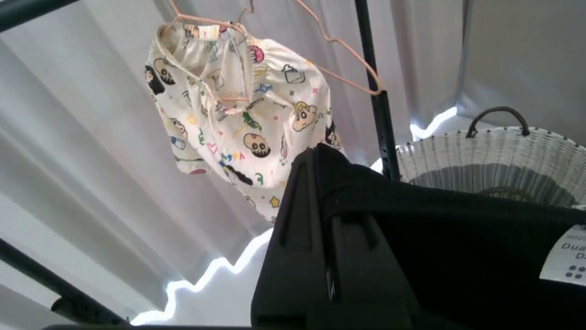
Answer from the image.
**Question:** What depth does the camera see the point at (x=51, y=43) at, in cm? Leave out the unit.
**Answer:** 68.4

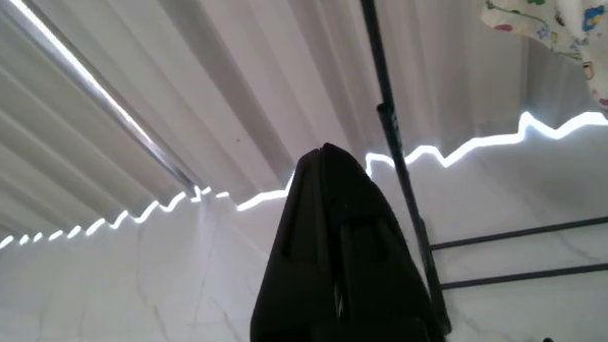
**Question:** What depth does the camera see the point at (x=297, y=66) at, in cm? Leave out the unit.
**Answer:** 110.0

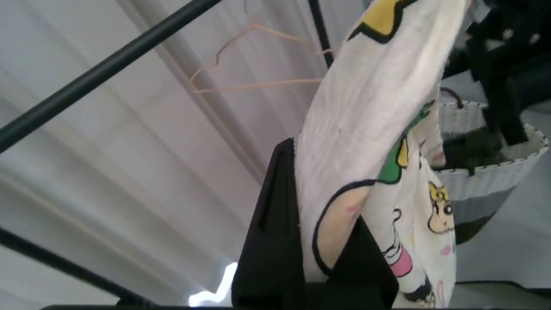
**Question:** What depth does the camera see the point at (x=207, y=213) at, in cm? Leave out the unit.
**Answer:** 113.3

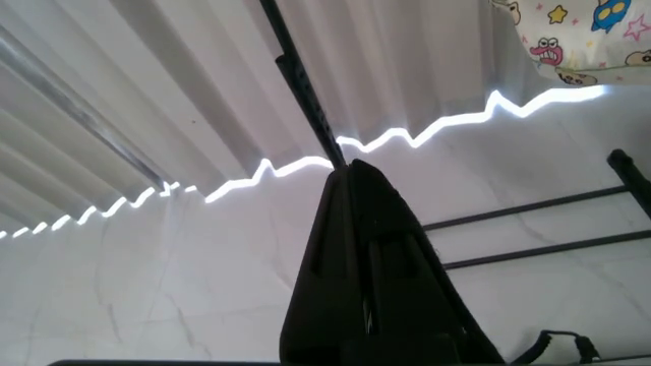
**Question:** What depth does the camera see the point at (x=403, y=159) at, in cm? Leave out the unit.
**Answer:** 125.2

